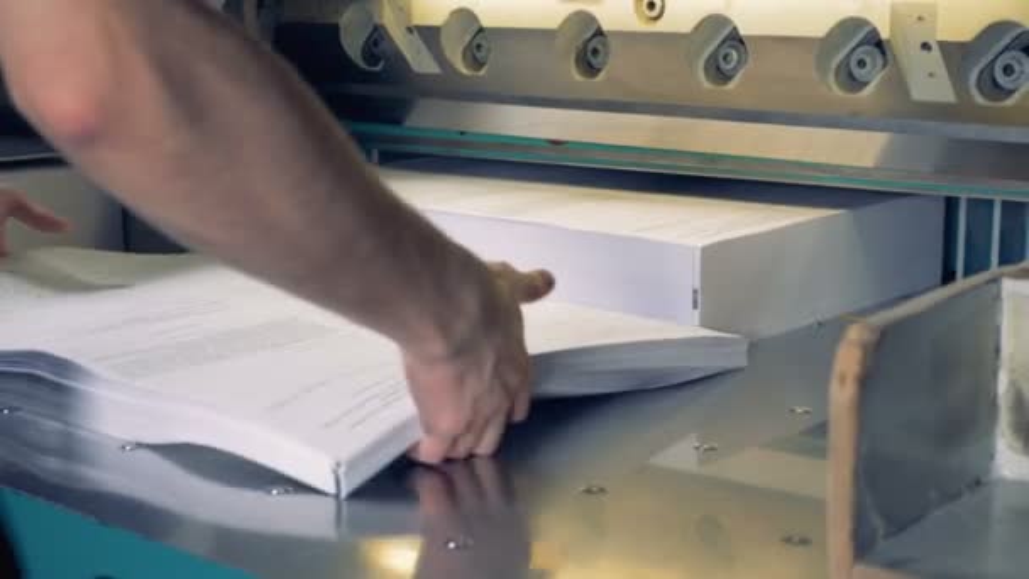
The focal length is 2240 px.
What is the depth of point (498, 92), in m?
1.934
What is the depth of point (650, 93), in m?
1.831
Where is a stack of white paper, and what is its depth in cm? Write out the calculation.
Pixel: (684, 241)
Edges: (385, 175), (938, 271)
Span in pixels = sqrt((938 - 385)^2 + (271 - 175)^2) = 561 px
Physical span ≈ 44.0 cm
Distance = focal length * physical span / span in pixels = 2240 * 44.0 / 561 = 175.7 cm
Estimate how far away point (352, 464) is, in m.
1.396
